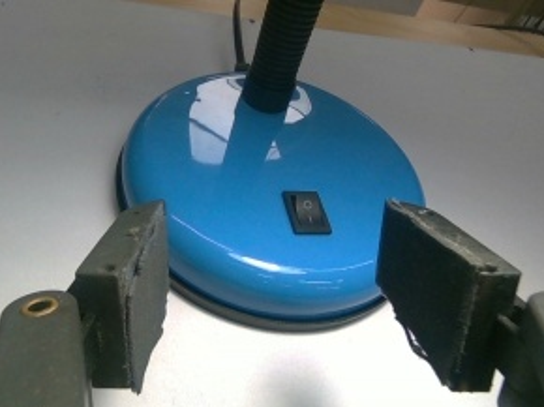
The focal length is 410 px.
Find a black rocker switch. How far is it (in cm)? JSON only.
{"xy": [306, 212], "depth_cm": 15.8}
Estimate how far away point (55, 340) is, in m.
0.058
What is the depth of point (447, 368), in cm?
7.7
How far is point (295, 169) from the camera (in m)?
0.174
